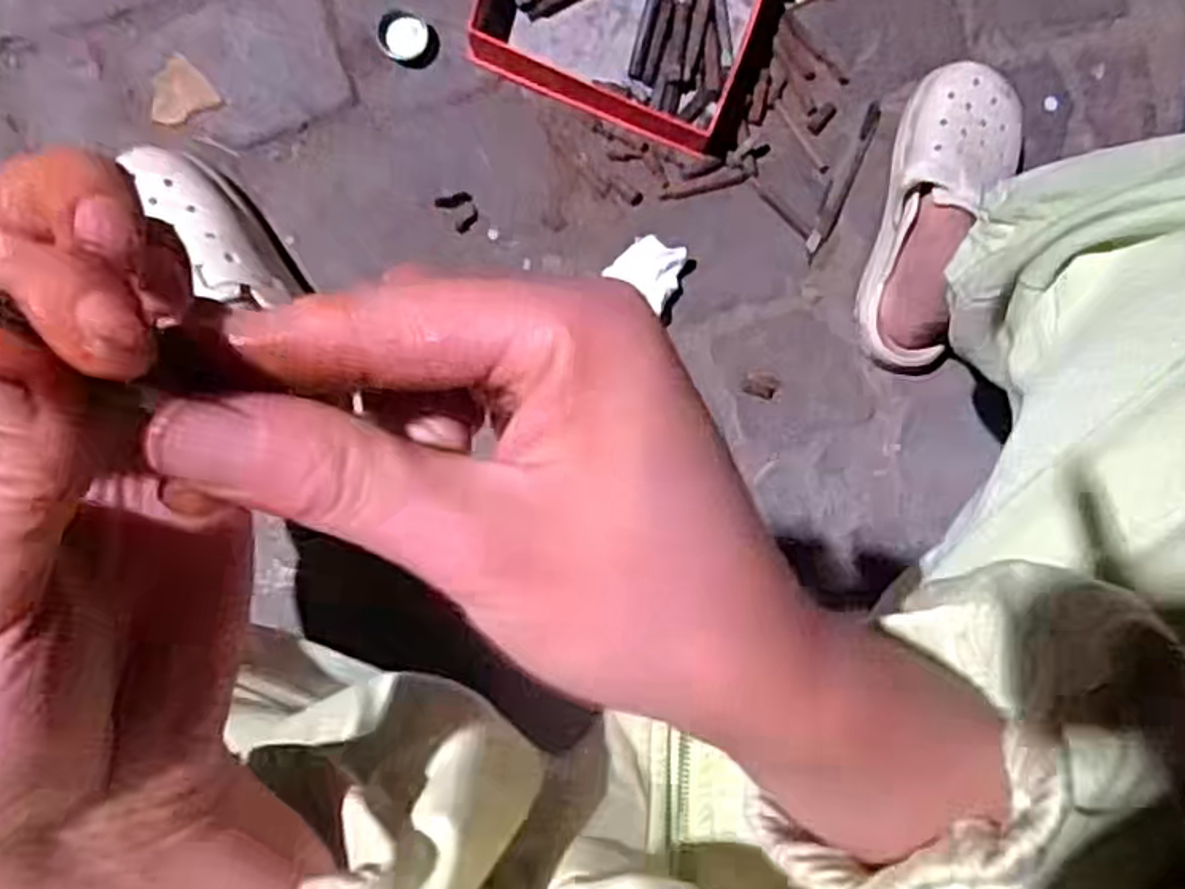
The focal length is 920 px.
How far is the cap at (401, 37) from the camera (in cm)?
74.3
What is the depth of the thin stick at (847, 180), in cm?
79.6
